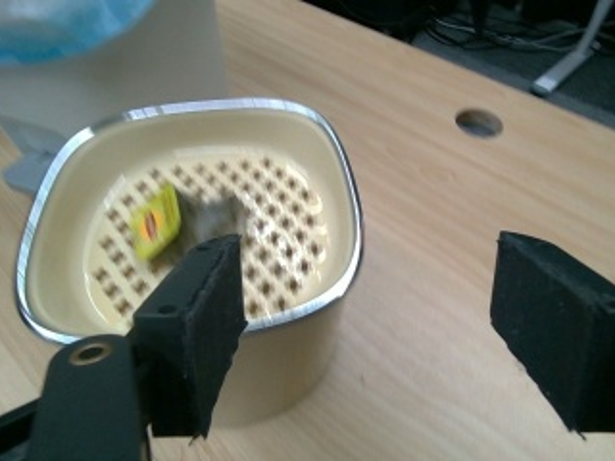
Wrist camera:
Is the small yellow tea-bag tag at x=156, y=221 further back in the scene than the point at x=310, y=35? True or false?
false
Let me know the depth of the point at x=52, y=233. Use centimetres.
approximately 19.3 cm
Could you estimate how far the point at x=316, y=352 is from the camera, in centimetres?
approximately 21.6 cm
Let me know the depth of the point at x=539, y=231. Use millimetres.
approximately 340 mm
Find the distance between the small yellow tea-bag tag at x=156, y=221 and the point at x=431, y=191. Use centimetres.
approximately 25.3 cm
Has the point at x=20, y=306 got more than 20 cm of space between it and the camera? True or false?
false
